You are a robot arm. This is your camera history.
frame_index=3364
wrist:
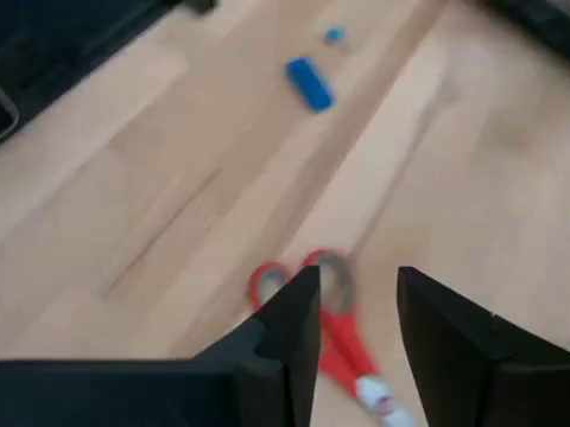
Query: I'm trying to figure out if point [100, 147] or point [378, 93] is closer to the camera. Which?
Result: point [100, 147]
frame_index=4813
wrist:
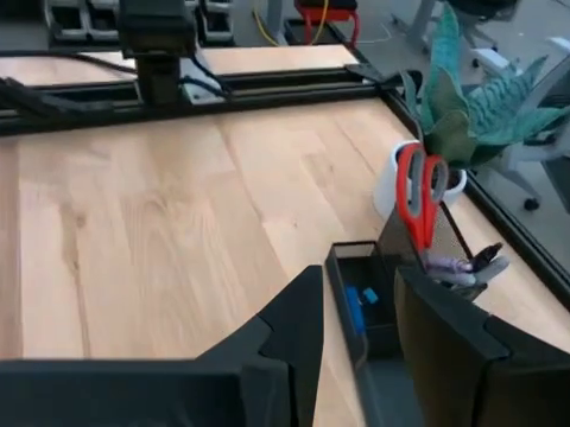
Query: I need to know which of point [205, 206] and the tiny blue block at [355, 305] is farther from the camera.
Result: point [205, 206]
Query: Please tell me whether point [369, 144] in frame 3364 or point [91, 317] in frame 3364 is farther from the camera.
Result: point [369, 144] in frame 3364
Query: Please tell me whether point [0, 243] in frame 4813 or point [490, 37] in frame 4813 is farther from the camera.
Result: point [490, 37] in frame 4813
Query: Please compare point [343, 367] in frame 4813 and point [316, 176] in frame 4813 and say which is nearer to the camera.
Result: point [343, 367] in frame 4813
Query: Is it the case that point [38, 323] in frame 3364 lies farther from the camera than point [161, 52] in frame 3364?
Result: no
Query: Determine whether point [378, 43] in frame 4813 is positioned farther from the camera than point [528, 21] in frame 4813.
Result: no
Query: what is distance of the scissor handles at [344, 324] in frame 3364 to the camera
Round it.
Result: 0.25 metres
